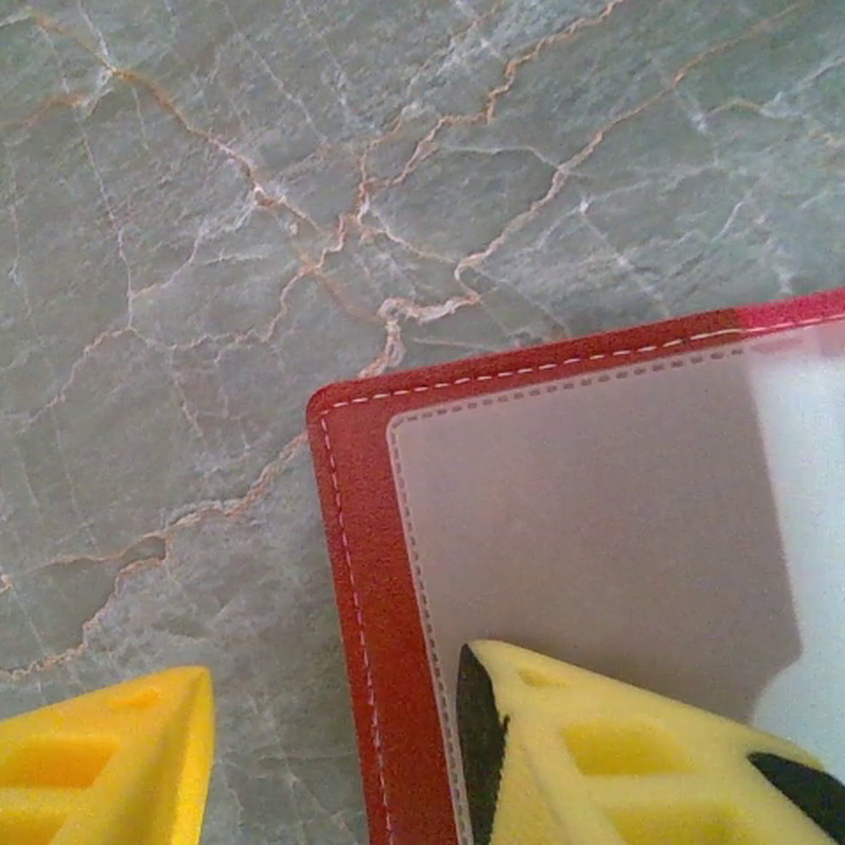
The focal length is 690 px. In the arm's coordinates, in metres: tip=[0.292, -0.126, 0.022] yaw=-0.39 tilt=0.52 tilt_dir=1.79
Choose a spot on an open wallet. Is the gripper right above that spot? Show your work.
Open wallet: at (361, 580)
Going straight down, the gripper lands at: (357, 653)
Error right in the image ≈ 0.001 m
Error up in the image ≈ 0.011 m
Image right, in the arm's axes = (cos(yaw), sin(yaw)) = (cos(-0.39), sin(-0.39)) = (0.925, -0.380)
Image up, in the arm's axes = (-sin(yaw), cos(yaw)) = (0.380, 0.925)
Move = error right × image right + error up × image up = 0.001 × (0.925, -0.380) + 0.011 × (0.380, 0.925) = (0.005, 0.010) m
New position = tip + move = (0.292, -0.126) + (0.005, 0.010) = (0.297, -0.116) m
Distance to move = √(0.005² + 0.010²) = 0.011 m
Lined up (within 0.02 m)? 0.011 < 0.02, so yes
